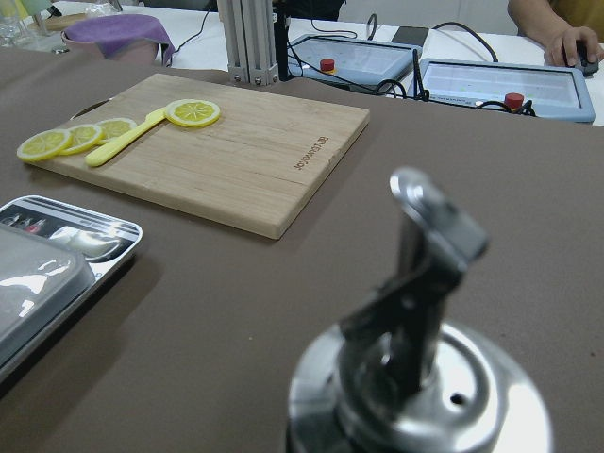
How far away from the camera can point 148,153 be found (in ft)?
1.516

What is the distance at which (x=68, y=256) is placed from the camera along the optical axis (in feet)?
1.029

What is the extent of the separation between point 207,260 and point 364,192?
165 mm

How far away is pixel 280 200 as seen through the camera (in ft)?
1.281

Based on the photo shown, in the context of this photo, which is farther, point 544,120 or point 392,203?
point 544,120

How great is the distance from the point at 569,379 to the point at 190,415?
0.231 m

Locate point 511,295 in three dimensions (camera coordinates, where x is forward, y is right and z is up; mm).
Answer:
(319, 152, -52)

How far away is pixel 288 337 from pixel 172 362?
78 mm

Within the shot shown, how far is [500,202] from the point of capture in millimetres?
404

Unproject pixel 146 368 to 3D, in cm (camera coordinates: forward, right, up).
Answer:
(28.3, -10.1, -9.3)

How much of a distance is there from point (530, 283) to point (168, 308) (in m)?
0.271

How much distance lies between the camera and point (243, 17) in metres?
0.572

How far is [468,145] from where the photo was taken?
0.484m

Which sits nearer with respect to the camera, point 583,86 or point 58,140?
point 58,140

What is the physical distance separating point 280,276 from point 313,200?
0.335ft

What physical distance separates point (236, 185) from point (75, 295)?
0.169 metres

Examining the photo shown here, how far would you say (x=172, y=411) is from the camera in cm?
26.0

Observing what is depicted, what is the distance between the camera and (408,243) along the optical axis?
0.488 ft

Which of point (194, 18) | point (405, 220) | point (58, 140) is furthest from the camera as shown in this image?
point (194, 18)

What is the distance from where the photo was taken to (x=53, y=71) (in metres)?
0.704

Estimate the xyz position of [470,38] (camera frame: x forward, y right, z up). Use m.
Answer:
(1.066, 0.409, 0.458)

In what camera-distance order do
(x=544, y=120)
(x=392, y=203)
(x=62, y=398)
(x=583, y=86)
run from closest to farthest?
(x=62, y=398), (x=392, y=203), (x=544, y=120), (x=583, y=86)

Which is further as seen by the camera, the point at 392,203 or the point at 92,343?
the point at 392,203
